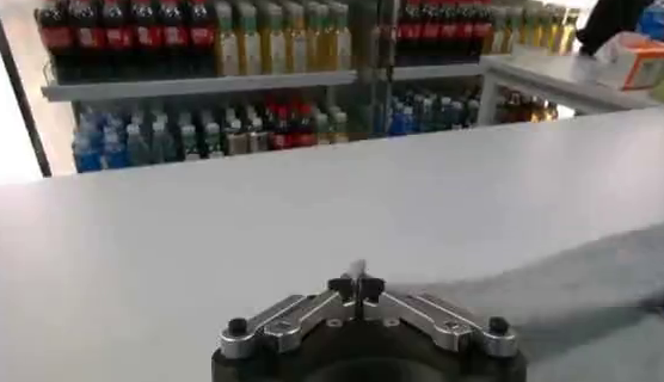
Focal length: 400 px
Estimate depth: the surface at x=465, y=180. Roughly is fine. 46 cm
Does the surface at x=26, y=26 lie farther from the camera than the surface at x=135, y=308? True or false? true
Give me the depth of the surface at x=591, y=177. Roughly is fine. 48 cm
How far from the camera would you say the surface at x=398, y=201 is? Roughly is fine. 42 cm
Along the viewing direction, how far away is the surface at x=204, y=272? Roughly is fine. 31 cm
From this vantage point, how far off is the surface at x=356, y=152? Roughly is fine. 53 cm
